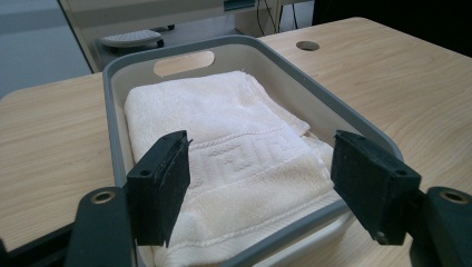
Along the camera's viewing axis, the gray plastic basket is 27.8 centimeters out.
